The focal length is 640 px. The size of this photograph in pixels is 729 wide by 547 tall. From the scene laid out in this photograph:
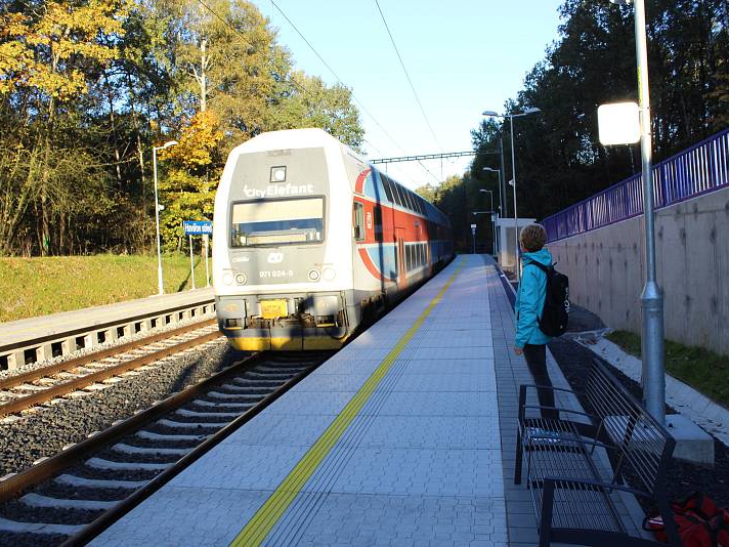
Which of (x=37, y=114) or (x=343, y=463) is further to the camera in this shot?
(x=37, y=114)

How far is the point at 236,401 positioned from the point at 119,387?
1.97m

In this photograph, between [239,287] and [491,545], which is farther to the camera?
[239,287]

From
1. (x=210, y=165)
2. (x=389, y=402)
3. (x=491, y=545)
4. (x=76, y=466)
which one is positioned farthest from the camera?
(x=210, y=165)

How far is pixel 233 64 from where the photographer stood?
122 feet

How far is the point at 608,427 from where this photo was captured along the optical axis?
4368mm

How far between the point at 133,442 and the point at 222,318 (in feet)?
12.9

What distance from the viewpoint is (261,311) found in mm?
9924

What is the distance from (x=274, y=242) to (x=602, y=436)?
266 inches

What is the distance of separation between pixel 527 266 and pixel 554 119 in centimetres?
4137

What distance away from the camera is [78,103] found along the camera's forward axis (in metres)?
28.4

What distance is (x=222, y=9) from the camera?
36843mm

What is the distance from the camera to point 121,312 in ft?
56.2

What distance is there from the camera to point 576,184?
47982mm

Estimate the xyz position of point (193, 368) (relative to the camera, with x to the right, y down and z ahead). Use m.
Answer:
(-2.67, 1.48, 10.07)

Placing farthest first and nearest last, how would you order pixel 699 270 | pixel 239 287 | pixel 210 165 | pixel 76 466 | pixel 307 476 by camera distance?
1. pixel 210 165
2. pixel 239 287
3. pixel 699 270
4. pixel 76 466
5. pixel 307 476

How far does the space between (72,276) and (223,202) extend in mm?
14307

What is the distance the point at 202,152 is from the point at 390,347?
25.6 meters

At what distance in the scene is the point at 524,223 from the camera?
32568 mm

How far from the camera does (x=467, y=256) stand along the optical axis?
65887 mm

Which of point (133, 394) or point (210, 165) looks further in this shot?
point (210, 165)

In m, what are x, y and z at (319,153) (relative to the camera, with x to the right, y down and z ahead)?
(-0.72, -1.93, 10.36)

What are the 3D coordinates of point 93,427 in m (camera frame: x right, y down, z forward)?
(-2.91, 1.66, 6.97)
